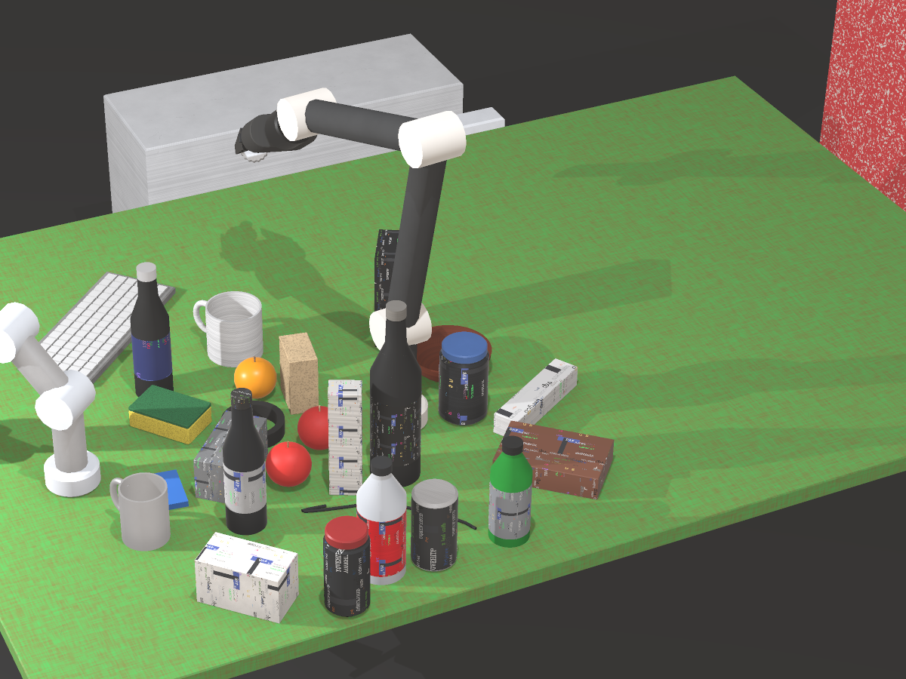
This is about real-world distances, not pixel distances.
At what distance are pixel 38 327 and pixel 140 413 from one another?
0.262 metres

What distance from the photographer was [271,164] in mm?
4763

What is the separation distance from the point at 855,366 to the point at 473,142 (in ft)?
3.128

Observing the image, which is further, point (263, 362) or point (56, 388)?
point (263, 362)

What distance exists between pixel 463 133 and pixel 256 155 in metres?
0.626

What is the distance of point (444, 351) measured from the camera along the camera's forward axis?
11.325 feet

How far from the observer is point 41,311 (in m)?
3.757

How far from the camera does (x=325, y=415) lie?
342.2cm

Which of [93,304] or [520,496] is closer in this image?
[520,496]

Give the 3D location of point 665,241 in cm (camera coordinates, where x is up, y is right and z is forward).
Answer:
(17.4, 37.5, 397.8)

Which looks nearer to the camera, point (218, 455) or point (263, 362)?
point (218, 455)

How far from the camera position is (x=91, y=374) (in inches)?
141.07

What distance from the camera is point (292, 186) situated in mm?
4112

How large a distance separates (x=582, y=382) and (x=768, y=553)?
1.114m

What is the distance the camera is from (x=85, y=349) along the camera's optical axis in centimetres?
363.9

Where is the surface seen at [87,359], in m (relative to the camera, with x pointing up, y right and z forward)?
(-0.032, -0.586, 3.613)

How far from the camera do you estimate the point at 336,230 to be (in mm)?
3988
